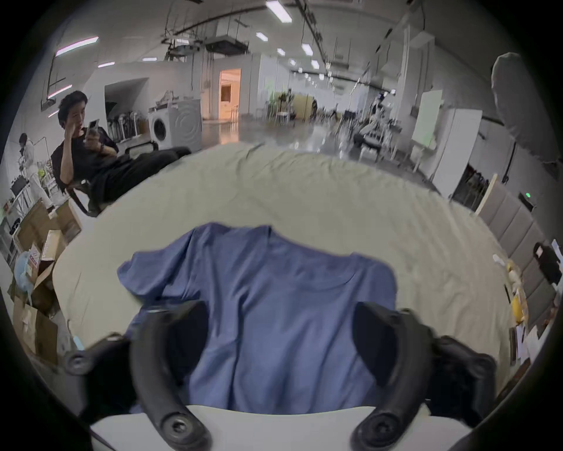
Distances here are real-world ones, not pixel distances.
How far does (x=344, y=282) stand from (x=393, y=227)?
27.4 cm

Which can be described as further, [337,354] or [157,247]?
[157,247]

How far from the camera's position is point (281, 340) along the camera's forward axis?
0.632 ft

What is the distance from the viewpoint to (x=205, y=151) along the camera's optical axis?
0.78 m

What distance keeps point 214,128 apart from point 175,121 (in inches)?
132.02

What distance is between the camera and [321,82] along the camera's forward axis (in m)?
4.88

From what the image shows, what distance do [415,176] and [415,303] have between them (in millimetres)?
3829

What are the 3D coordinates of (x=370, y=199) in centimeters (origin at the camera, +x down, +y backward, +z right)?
(-9.2, -52.1, 30.7)

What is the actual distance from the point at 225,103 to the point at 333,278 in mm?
7754

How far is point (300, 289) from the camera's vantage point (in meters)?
0.26

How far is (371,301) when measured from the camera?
0.792 feet

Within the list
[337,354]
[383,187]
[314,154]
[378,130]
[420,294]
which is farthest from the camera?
[378,130]

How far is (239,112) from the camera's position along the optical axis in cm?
567.3

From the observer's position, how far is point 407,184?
0.74 meters

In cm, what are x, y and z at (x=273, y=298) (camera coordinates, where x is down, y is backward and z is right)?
(11.0, -24.1, -1.3)

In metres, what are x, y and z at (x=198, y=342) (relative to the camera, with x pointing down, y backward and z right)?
(0.066, -0.072, -0.047)

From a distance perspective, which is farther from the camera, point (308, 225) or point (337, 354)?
point (308, 225)

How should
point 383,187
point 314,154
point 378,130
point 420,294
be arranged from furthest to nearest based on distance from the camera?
1. point 378,130
2. point 314,154
3. point 383,187
4. point 420,294

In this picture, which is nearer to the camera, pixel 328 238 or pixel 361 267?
pixel 361 267

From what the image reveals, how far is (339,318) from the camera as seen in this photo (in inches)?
8.66

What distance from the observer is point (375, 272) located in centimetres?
28.8

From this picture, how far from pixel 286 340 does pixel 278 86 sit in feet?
26.02

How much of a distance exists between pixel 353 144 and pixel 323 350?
4.43m
